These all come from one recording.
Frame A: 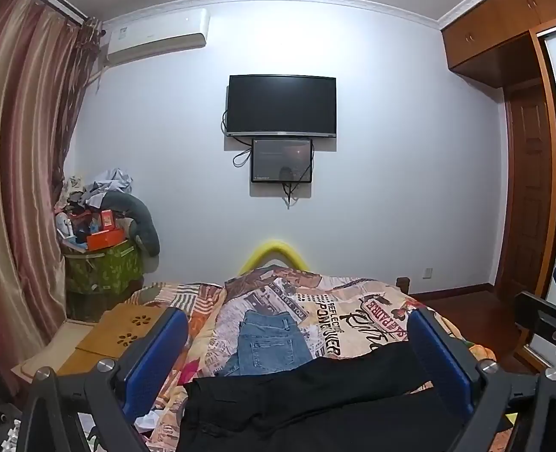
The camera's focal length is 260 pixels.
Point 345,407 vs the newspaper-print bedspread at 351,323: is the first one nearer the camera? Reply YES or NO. YES
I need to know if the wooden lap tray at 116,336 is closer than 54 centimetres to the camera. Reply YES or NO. NO
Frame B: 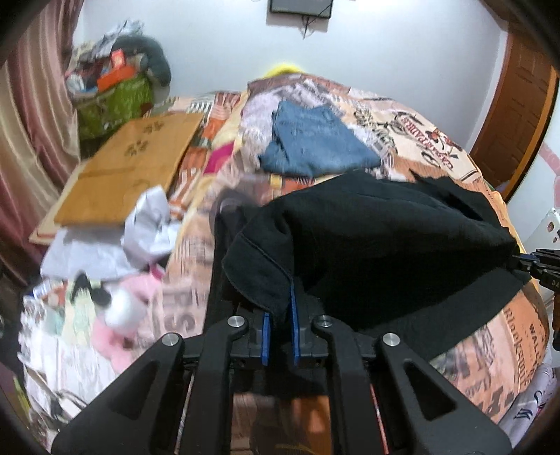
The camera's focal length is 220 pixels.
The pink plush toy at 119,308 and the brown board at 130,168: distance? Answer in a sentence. I get 35 centimetres.
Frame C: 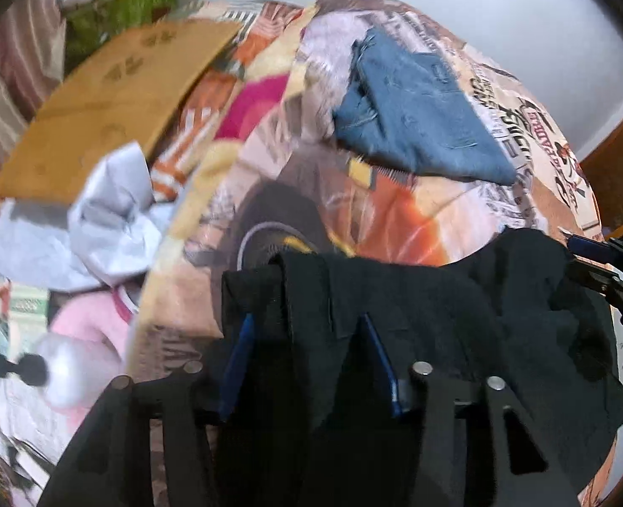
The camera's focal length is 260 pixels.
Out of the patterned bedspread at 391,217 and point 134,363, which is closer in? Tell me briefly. Point 134,363, I think.
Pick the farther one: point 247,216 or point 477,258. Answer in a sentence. Point 477,258 is farther.
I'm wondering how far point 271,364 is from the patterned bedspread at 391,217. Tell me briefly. Approximately 15 centimetres.
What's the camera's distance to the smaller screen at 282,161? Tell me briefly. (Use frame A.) 164 centimetres or so.
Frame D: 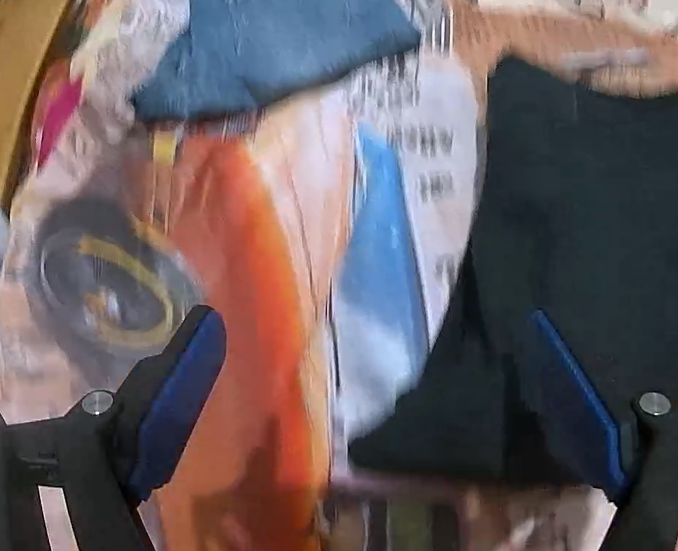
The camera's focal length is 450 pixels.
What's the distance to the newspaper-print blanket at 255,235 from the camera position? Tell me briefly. 29 centimetres or so.
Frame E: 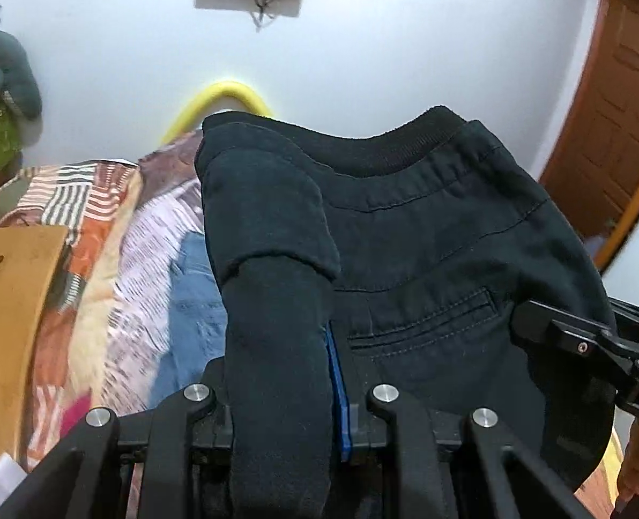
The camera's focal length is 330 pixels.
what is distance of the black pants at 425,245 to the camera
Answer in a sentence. I'd say 17 centimetres.
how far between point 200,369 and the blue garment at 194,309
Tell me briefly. 8 centimetres
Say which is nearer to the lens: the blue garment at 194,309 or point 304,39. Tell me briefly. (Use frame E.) The blue garment at 194,309, it seems.
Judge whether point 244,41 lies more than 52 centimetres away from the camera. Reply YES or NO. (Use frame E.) YES
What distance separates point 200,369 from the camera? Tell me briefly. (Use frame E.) Around 35 centimetres.
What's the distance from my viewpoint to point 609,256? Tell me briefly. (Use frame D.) Roughly 19 centimetres from the viewpoint.
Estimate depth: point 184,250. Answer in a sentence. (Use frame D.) It's about 29 centimetres away.
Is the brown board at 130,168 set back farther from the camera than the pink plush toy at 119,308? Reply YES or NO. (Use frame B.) YES
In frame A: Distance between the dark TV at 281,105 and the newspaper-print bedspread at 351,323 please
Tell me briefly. Looks like 137 centimetres.
